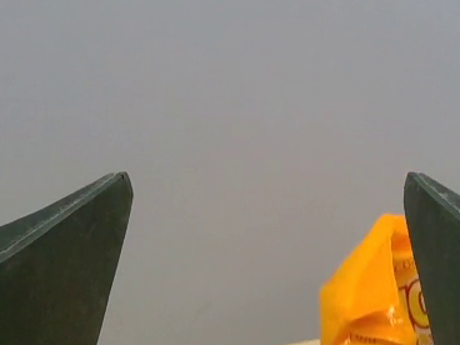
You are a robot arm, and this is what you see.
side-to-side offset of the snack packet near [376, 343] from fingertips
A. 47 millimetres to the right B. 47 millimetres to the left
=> A. 47 millimetres to the right
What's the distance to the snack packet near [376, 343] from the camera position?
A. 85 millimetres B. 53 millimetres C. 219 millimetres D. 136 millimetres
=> C. 219 millimetres
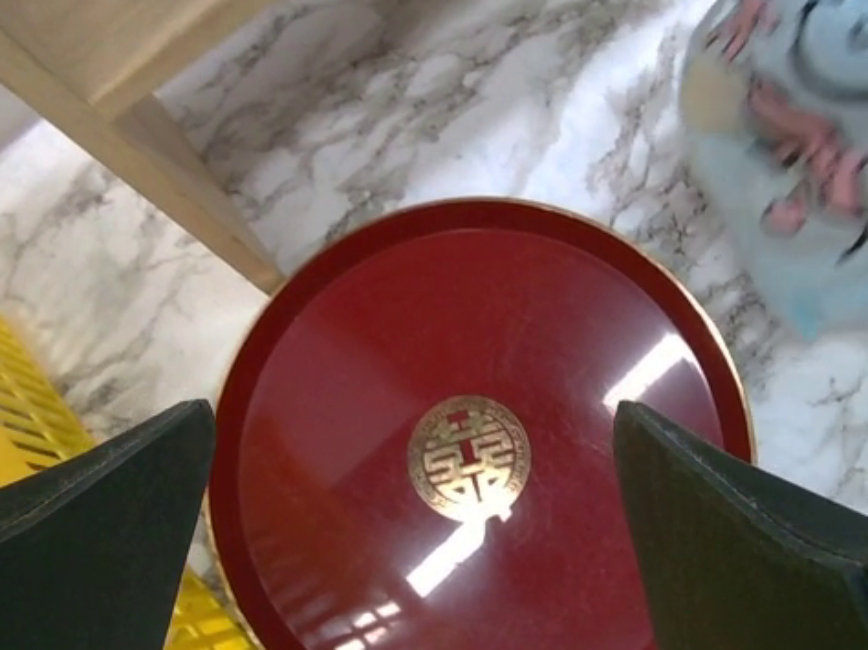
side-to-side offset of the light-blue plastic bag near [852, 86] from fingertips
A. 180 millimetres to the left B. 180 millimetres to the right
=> B. 180 millimetres to the right
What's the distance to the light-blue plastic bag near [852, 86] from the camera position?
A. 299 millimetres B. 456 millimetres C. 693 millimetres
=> A. 299 millimetres
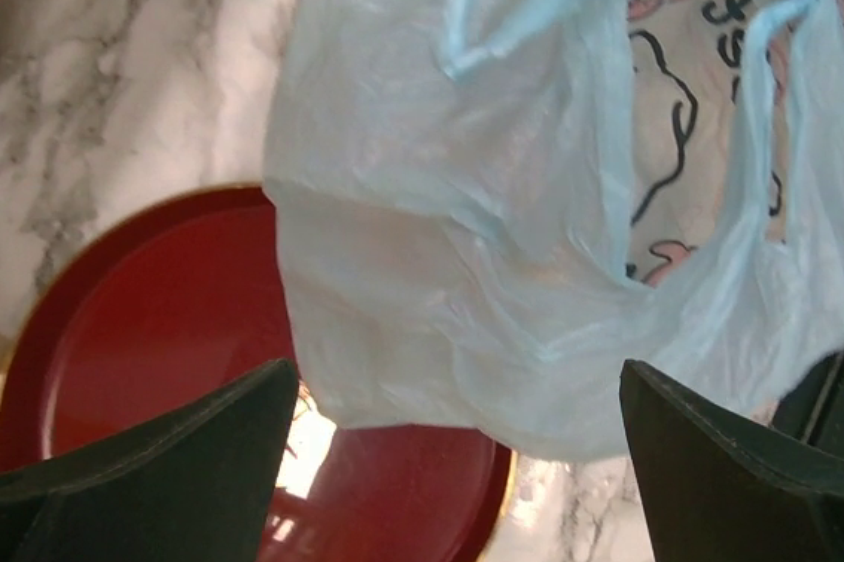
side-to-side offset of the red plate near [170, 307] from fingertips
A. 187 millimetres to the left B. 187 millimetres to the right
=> A. 187 millimetres to the left
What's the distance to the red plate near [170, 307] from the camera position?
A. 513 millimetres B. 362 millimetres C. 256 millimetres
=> B. 362 millimetres
